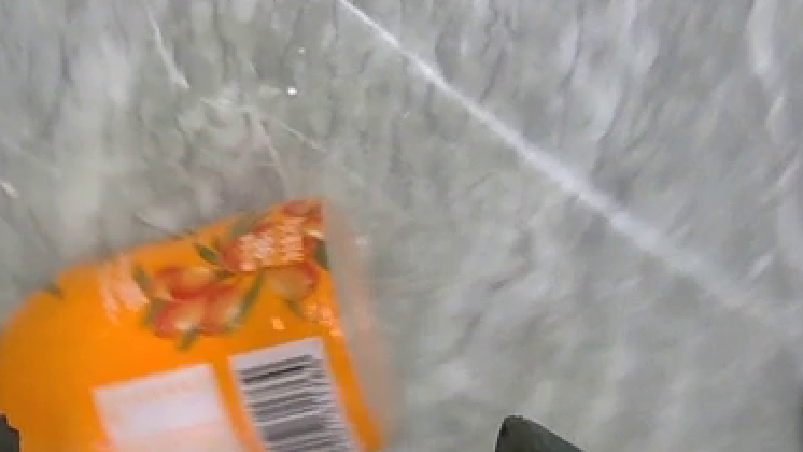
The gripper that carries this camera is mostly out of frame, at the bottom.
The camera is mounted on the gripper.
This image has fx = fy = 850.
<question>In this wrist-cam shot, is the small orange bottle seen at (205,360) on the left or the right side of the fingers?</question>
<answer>Confirmed: left.</answer>
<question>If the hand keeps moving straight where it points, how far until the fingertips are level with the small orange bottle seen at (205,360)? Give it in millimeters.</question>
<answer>28 mm ahead.</answer>
